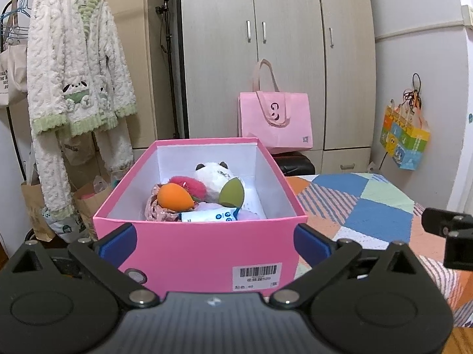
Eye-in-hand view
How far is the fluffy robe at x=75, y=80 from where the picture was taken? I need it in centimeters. 75.2 cm.
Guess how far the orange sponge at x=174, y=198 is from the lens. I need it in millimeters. 342 mm.
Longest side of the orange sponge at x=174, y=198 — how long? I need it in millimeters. 56 mm.
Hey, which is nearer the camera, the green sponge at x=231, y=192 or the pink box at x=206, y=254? The pink box.
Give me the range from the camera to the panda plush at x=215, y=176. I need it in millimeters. 418 mm.
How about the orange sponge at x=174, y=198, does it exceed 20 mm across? Yes.
